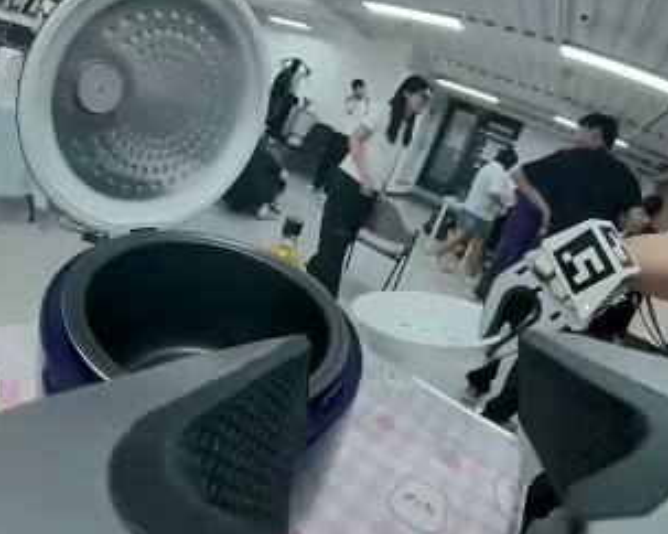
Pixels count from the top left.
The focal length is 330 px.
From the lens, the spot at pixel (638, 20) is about 143.7 cm away.
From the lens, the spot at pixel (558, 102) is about 348.3 cm away.
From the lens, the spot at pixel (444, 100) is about 410.4 cm away.
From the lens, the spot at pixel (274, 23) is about 406.4 cm away.
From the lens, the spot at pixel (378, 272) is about 314.5 cm away.
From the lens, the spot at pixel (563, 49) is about 201.1 cm away.
